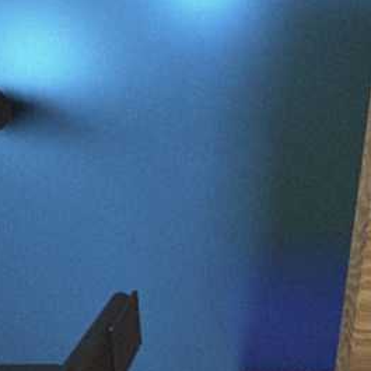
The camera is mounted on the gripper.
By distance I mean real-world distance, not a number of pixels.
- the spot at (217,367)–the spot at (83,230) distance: 445mm
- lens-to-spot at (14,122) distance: 1000mm
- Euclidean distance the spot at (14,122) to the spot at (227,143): 414mm
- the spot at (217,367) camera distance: 1094mm
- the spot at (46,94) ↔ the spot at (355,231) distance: 819mm
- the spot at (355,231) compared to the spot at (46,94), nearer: The spot at (355,231)
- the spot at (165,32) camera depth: 939mm
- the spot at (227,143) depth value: 976mm
